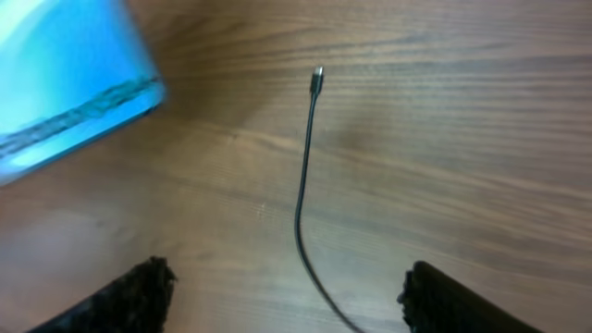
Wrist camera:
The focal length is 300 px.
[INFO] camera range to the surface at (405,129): 30 centimetres.
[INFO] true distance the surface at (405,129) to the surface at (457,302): 25 centimetres.
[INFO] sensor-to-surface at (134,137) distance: 39 centimetres.
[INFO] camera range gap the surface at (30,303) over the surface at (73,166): 7 centimetres.
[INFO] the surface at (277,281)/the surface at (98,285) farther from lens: The surface at (98,285).
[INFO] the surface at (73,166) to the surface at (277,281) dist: 33 centimetres.
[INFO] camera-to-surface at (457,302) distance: 7 centimetres.
